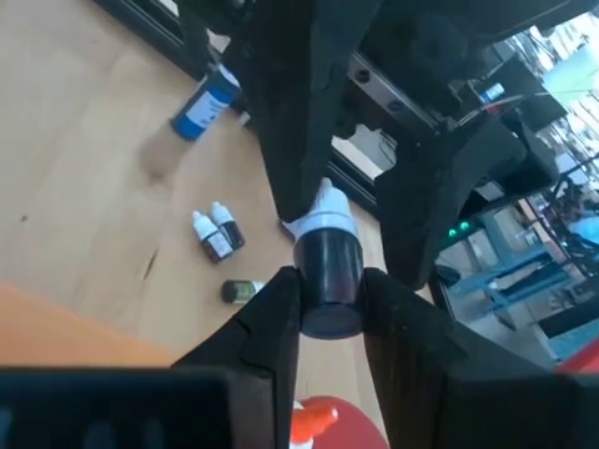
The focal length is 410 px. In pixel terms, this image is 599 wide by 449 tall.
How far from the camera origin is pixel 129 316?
265 mm

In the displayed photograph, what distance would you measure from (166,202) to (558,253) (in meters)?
3.648

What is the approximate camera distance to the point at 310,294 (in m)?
0.094

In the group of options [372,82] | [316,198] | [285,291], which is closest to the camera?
[285,291]

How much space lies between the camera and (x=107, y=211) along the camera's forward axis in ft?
0.975

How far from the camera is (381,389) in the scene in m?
0.088

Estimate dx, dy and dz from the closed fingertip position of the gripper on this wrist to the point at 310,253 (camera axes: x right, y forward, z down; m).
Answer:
(-0.005, -0.007, -0.011)

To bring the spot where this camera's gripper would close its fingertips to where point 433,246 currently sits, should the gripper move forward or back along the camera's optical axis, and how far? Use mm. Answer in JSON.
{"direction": "forward", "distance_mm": 34}

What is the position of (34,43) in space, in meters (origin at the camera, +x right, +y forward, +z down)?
(-0.224, 0.333, -0.153)

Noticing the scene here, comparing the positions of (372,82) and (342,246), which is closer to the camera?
(342,246)

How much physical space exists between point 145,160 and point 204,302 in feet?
0.456

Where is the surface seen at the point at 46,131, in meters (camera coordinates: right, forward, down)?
(-0.189, 0.296, -0.069)

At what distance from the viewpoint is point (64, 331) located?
230mm

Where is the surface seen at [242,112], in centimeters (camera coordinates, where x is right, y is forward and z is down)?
(-7.7, 54.2, -15.0)

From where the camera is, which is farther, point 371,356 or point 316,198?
point 316,198

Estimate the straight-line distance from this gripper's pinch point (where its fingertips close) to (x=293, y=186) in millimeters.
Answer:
32

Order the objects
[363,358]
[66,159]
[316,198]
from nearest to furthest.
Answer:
[316,198], [66,159], [363,358]

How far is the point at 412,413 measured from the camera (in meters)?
0.071

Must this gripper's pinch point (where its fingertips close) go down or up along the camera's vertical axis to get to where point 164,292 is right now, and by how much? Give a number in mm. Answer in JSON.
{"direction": "down", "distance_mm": 32}

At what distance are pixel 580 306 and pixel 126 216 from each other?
3.722 metres

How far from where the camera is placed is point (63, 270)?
248 millimetres

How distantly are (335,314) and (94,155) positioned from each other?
291 millimetres

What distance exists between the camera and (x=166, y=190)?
0.355 m

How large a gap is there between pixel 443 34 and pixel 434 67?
1.3cm

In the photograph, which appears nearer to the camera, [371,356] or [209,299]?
[371,356]

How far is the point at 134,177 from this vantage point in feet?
1.097

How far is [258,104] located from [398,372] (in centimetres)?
10.1
